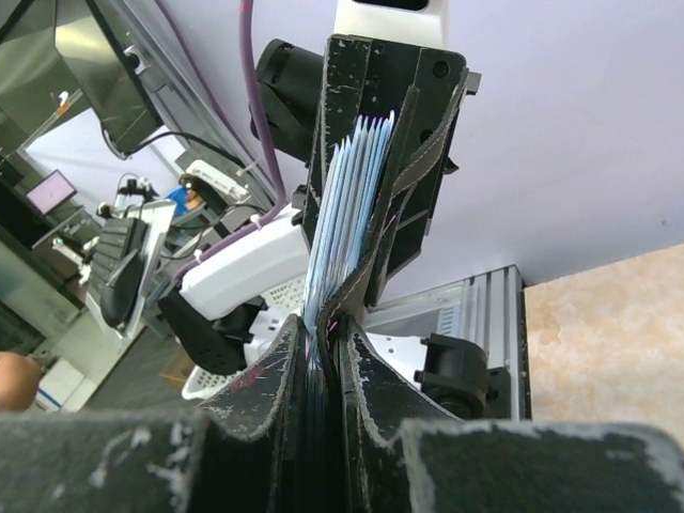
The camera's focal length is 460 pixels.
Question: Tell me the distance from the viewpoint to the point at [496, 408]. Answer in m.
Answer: Roughly 0.573 m from the viewpoint.

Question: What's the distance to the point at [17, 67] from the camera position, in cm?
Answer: Its depth is about 374.4 cm.

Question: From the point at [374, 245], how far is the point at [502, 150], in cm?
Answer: About 56.8 cm.

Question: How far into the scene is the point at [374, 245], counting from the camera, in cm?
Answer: Around 13.9 cm.

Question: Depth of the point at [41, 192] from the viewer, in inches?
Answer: 129.2 in.

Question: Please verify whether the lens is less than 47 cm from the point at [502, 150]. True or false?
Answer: false

